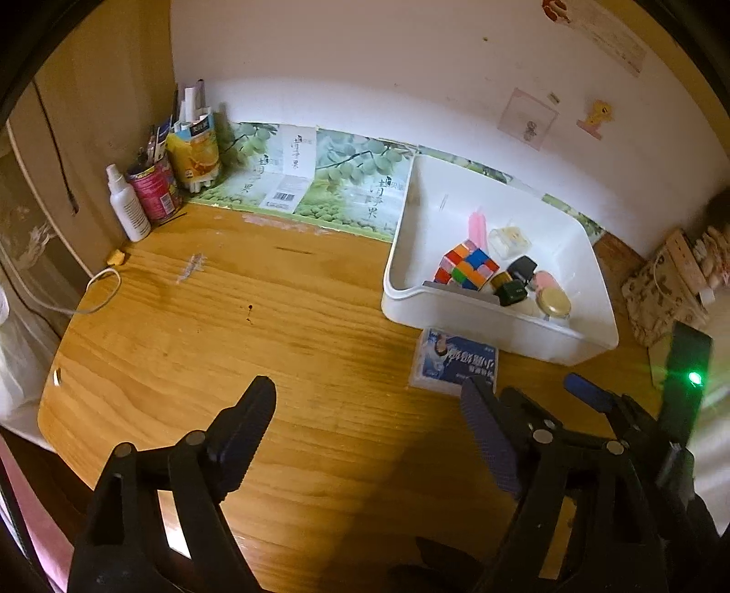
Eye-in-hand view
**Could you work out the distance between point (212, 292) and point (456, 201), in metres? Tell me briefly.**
As the crow flies, point (212, 292) to point (456, 201) is 0.377 m.

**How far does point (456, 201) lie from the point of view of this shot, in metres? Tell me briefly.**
Point (456, 201) is at a depth of 0.410 m.

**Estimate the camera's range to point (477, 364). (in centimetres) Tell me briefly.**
Point (477, 364) sits 26.4 cm from the camera.

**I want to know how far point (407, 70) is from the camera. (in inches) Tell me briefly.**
In this image, the depth of point (407, 70) is roughly 10.2 in.

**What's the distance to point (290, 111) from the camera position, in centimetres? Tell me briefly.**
Point (290, 111) lies at roughly 33.3 cm from the camera.

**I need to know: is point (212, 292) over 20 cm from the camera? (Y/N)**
Y

